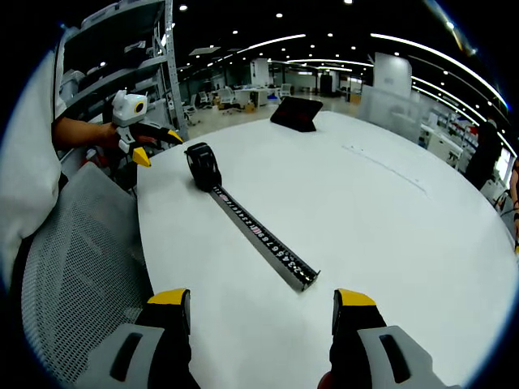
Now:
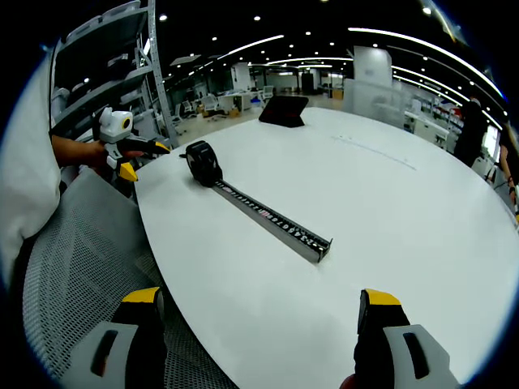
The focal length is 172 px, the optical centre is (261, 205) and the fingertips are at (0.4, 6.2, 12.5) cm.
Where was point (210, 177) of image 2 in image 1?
[208, 182]
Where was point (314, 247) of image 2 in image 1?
[300, 276]
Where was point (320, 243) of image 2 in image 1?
[307, 272]
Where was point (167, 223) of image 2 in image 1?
[162, 226]
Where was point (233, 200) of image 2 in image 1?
[228, 210]
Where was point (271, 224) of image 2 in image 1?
[260, 243]
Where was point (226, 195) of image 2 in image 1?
[222, 204]
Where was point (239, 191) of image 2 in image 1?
[235, 201]
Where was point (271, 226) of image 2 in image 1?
[260, 245]
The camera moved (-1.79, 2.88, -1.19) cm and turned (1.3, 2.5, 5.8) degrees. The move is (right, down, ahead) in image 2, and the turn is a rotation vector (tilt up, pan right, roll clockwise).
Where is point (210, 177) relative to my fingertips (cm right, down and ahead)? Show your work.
Match in image 1: (208, 182)
Lens distortion: small
With the camera's turn undone = (208, 182) rotated by (-1.3, -2.5, -5.8) degrees = (198, 192)
Shift in y = 192 − 177 = 15 px
Pixels from centre = 192 − 205 = -13 px
Depth = (focal length × move down − pixels from centre × move ahead) ÷ shift = (172 × 2.88 − (-13) × (-1.19)) ÷ 15 = (495.36 − 15.47) ÷ 15 = 479.89 ÷ 15 = 32.0 cm
Right of the camera ≈ -10.0 cm
Down from the camera ≈ -5.4 cm
From the fingertips = (right, down, depth) − fingertips = (-10.0, -5.4, 32.0) − (0.4, 6.2, 12.5) = (-10.4, -11.6, 19.5) cm
If I closed now, would that point be between the fingertips? no
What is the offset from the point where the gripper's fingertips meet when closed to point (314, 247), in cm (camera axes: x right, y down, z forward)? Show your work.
Match in image 1: (300, 276)
Lens distortion: too large to triangulate
Depth by eye ≈ 18.5 cm
Right of the camera ≈ 5.9 cm
Down from the camera ≈ 4.8 cm
From the fingertips = (right, down, depth) − fingertips = (5.9, 4.8, 18.5) − (0.4, 6.2, 12.5) = (5.5, -1.4, 6.0) cm
If I closed now, would that point be between the fingertips? no
